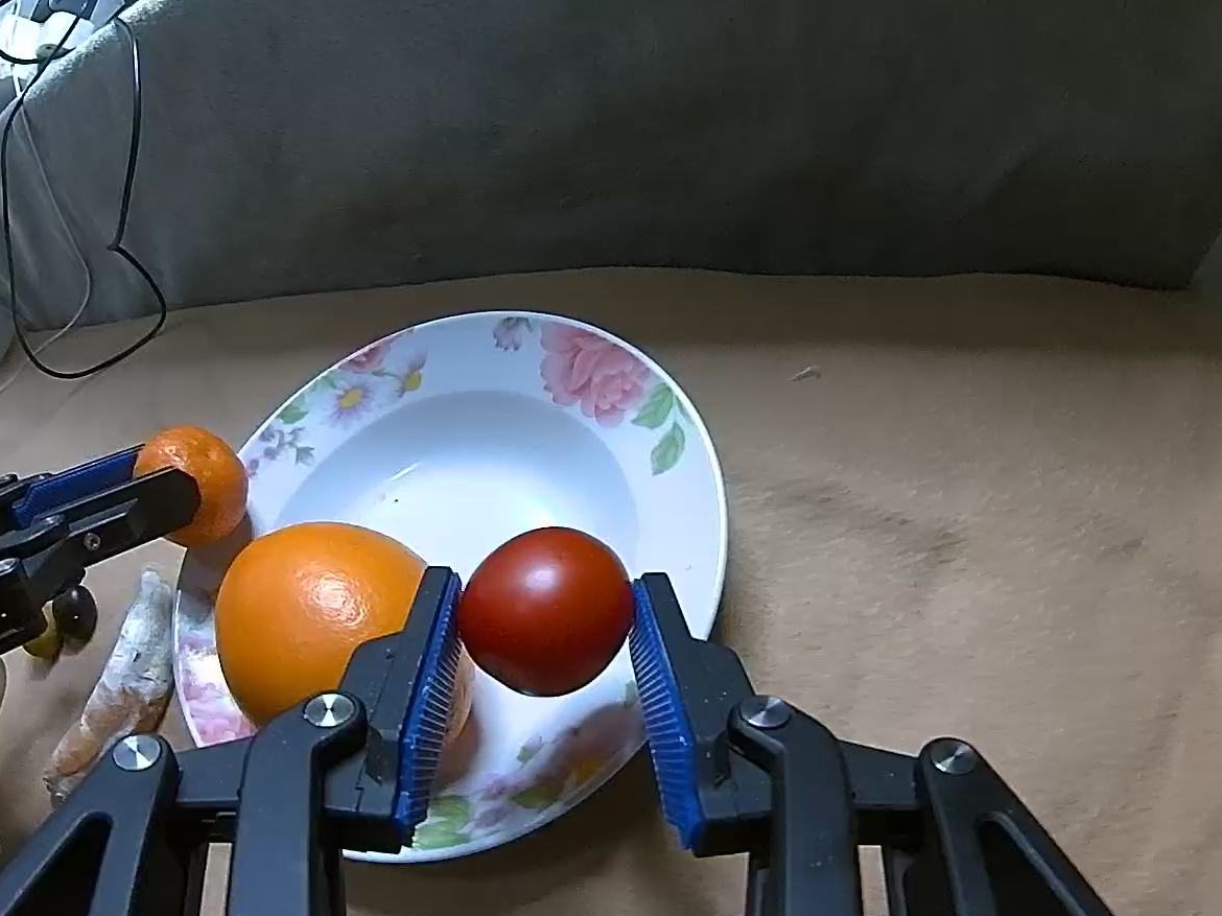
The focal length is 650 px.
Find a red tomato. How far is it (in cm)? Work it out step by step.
Pixel: (545, 609)
Opposite edges: (493, 678), (602, 542)
Span in the image = √((602 - 493)² + (678 - 542)²) = 174 px
Real span ≈ 3.1 cm
Distance = focal length × real span / span in the image = 650 × 3.1 / 174 = 11.6 cm
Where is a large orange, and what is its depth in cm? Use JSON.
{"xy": [315, 609], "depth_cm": 13.1}
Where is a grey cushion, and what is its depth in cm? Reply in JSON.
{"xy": [691, 40], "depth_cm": 18.1}
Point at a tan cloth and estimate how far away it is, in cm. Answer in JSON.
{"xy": [1005, 562], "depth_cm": 14.6}
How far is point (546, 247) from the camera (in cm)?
27.6
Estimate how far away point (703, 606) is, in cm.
13.9
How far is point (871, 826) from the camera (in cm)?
6.2
